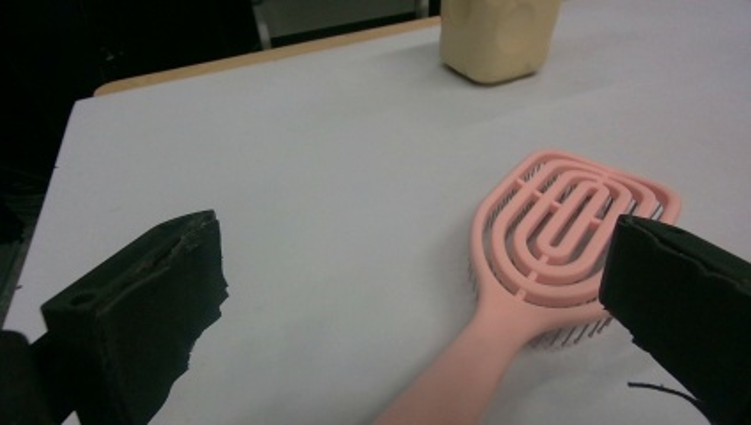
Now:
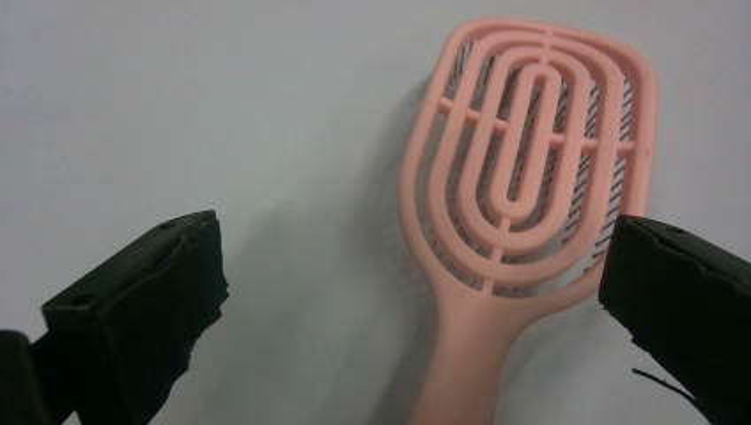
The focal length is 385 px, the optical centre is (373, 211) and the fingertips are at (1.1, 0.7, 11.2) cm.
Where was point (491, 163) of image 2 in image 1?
[543, 225]
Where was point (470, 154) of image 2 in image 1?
[528, 213]
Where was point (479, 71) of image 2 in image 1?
[547, 175]
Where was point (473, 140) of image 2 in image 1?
[533, 206]
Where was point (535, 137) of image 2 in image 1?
[579, 216]
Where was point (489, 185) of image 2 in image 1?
[538, 234]
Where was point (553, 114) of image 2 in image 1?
[596, 208]
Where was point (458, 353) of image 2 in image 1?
[480, 336]
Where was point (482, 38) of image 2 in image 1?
[552, 160]
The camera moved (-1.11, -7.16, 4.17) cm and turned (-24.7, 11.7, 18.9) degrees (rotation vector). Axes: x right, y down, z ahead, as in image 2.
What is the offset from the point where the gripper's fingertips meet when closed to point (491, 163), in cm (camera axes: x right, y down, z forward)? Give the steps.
In image 1: (543, 225)
Lens distortion: small
Without the rotation = (543, 225) rotated by (24.7, -11.7, -18.9) degrees = (436, 11)
Disparity in y = 11 - 163 = -152 px
Pixels from centre = 11 - 211 = -200 px
Depth = (focal length * move down - pixels from centre * move ahead) / disparity = (385 * (-7.16) - (-200) * 4.17) / (-152) = (-2756.6 - (-834)) / (-152) = -1922.6 / (-152) = 12.6 cm
Right of the camera = (x - centre x) * depth / focal length = (491 - 373) * 12.6 / 385 = 3.9 cm
Down from the camera = (y - centre y) * depth / focal length = (163 - 211) * 12.6 / 385 = -1.6 cm
From the fingertips = (right, down, depth) - fingertips = (3.9, -1.6, 12.6) - (1.1, 0.7, 11.2) = (2.8, -2.3, 1.4) cm
Between the fingers? no
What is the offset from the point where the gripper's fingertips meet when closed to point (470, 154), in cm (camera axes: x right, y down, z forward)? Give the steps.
In image 1: (528, 213)
Lens distortion: small
Without the rotation = (528, 213) rotated by (24.7, -11.7, -18.9) degrees = (419, 1)
Disparity in y = 1 - 154 = -153 px
Pixels from centre = 1 - 211 = -210 px
Depth = (focal length * move down - pixels from centre * move ahead) / disparity = (385 * (-7.16) - (-210) * 4.17) / (-153) = (-2756.6 - (-875.7)) / (-153) = -1880.9 / (-153) = 12.3 cm
Right of the camera = (x - centre x) * depth / focal length = (470 - 373) * 12.3 / 385 = 3.1 cm
Down from the camera = (y - centre y) * depth / focal length = (154 - 211) * 12.3 / 385 = -1.8 cm
From the fingertips = (right, down, depth) - fingertips = (3.1, -1.8, 12.3) - (1.1, 0.7, 11.2) = (2.0, -2.5, 1.1) cm
Between the fingers? no
